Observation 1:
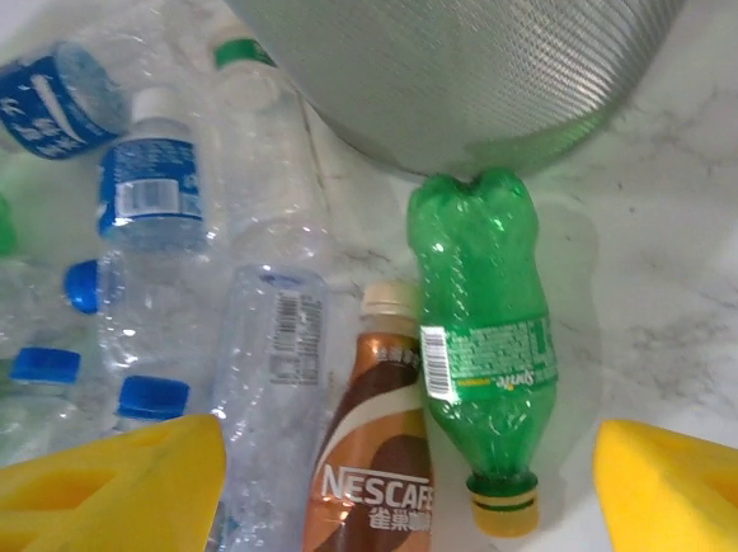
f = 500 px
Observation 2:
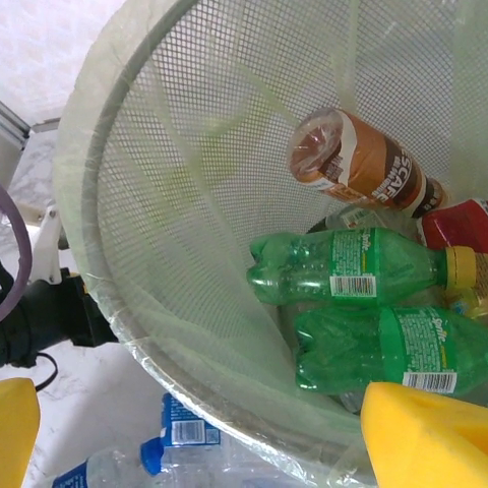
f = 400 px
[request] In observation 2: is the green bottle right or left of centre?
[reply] right
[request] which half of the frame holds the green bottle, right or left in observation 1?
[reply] right
